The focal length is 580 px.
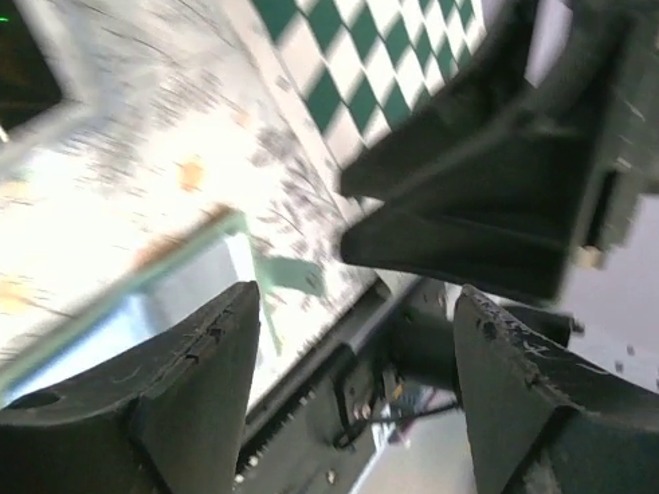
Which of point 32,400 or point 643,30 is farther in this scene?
point 643,30

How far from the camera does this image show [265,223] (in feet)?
1.149

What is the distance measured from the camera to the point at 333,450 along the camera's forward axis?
0.448m

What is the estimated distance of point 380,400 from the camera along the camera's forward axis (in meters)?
0.495

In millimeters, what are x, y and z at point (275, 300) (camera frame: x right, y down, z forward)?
(-33, 33, 368)

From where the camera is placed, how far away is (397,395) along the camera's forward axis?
20.43 inches

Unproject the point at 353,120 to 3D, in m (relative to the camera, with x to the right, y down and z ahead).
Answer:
(0.018, -0.093, 0.419)

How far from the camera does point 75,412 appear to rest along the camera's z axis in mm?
69

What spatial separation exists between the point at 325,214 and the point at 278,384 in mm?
119

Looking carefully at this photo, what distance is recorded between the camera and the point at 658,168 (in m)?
0.190

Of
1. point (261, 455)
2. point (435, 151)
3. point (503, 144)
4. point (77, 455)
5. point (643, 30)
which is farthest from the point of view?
point (261, 455)

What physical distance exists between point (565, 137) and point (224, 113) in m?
0.191

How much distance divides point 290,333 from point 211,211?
0.113 m

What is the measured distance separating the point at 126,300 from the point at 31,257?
47mm

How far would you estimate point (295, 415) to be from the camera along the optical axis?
1.317ft

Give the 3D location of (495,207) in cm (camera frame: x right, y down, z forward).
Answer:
(5.6, -1.3, 19.2)

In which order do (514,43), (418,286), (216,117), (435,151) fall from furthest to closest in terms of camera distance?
(418,286), (216,117), (435,151), (514,43)

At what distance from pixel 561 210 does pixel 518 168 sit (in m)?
0.021

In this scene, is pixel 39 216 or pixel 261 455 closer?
pixel 39 216

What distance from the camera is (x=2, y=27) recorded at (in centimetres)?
17.6

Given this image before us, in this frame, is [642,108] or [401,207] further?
[401,207]

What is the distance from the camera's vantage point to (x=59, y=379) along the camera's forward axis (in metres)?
0.240

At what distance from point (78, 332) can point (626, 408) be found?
9.20 inches
